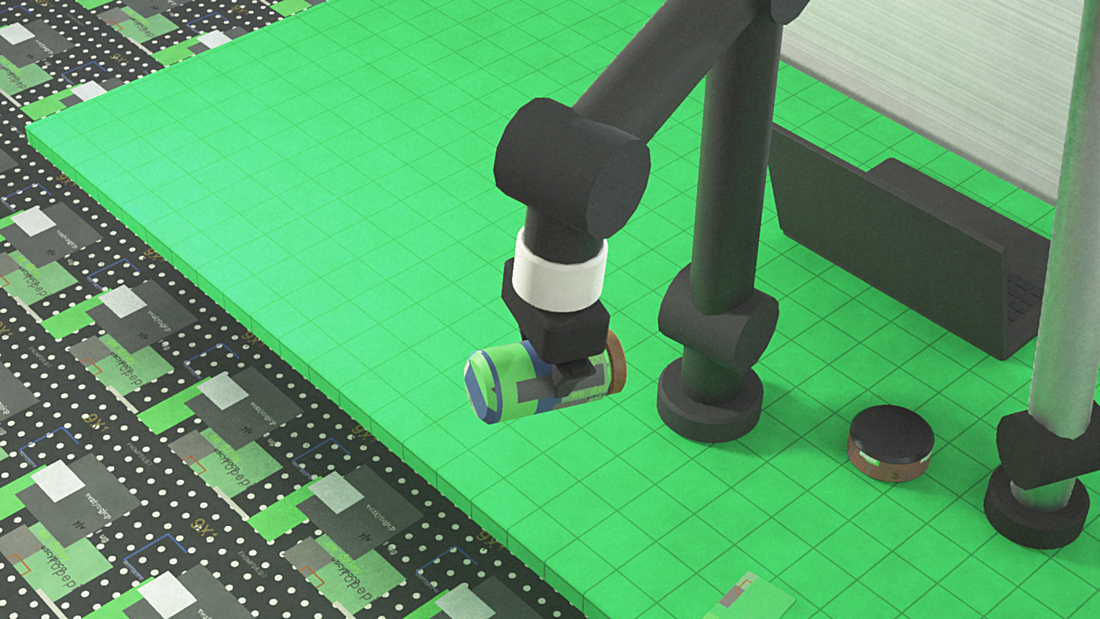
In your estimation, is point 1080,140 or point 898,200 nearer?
point 1080,140

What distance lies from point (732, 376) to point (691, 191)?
418 mm

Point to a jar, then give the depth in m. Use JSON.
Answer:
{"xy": [530, 381], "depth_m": 1.396}

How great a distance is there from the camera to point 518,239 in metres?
1.345

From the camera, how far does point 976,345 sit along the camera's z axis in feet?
6.059

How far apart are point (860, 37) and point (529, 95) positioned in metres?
0.447

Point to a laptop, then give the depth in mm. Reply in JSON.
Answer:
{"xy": [914, 242], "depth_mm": 1784}

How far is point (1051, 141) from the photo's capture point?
206.9 cm

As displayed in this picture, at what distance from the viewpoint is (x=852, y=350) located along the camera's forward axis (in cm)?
184.3

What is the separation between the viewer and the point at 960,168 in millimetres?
2109

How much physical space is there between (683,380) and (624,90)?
49.5cm

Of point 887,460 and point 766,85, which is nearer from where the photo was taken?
point 766,85

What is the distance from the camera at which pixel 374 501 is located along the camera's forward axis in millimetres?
2513

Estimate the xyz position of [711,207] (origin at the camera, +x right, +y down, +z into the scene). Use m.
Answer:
(0.150, -0.095, 1.562)

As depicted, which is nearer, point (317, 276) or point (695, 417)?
point (695, 417)

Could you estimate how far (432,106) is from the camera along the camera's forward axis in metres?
2.194

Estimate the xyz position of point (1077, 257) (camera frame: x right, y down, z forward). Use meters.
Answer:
(0.458, -0.045, 1.460)

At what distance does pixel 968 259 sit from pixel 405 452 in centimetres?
61.3

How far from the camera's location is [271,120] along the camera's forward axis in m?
2.162
